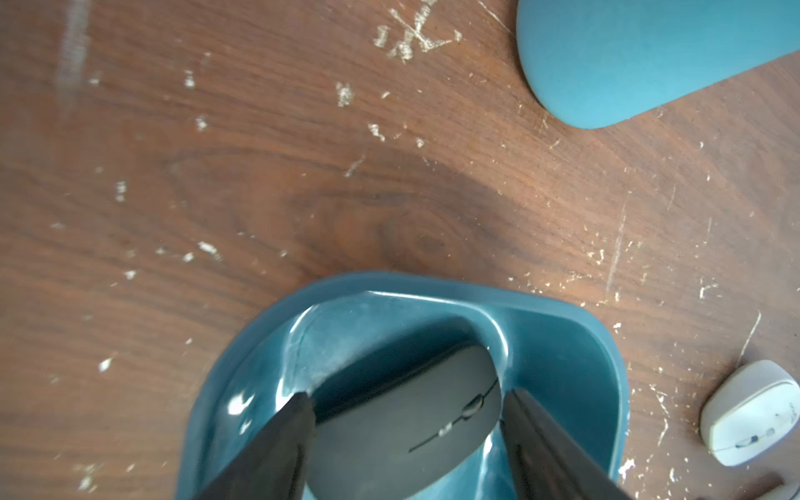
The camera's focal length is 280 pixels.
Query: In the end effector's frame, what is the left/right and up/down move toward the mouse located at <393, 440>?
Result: Move 0.4 cm to the left and 4.5 cm down.
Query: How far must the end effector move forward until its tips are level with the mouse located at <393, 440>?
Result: Around 1.5 cm to go.
